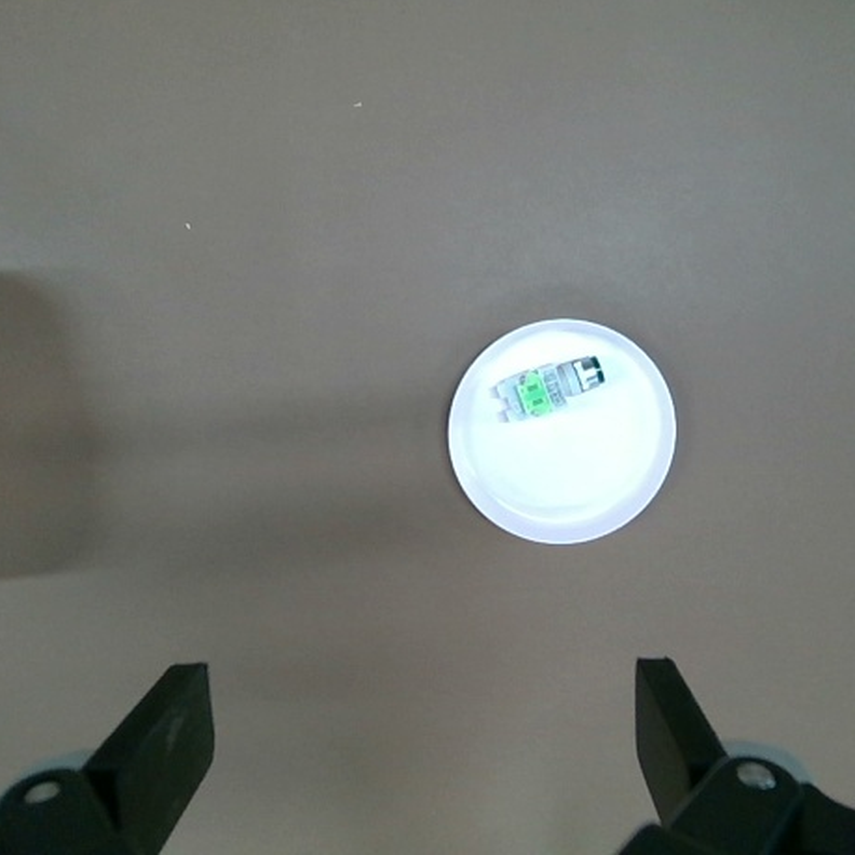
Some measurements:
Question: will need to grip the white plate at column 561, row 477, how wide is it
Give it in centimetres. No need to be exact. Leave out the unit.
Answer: 18

